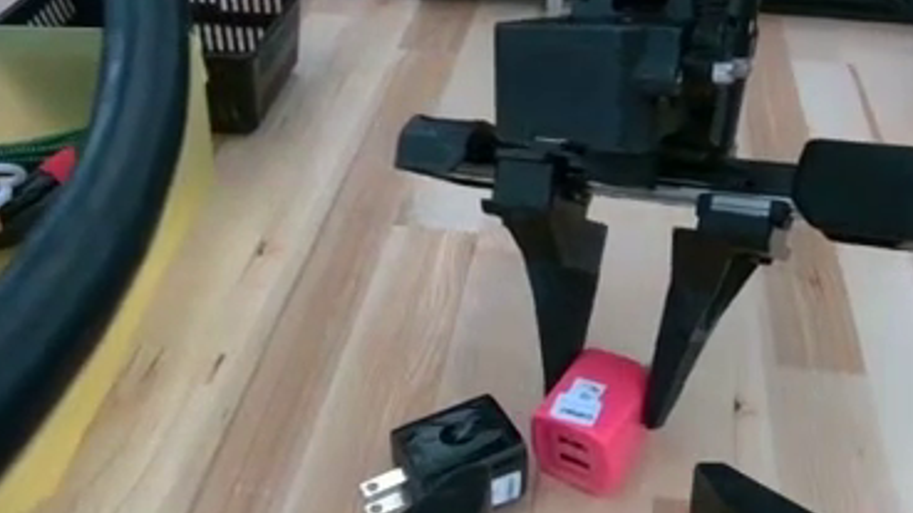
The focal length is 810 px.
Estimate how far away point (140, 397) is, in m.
0.32
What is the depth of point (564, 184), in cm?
28.2
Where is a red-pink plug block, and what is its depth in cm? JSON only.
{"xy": [589, 432], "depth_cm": 27.4}
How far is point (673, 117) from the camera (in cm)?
24.1
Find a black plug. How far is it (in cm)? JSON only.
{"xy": [462, 439], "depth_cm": 27.1}
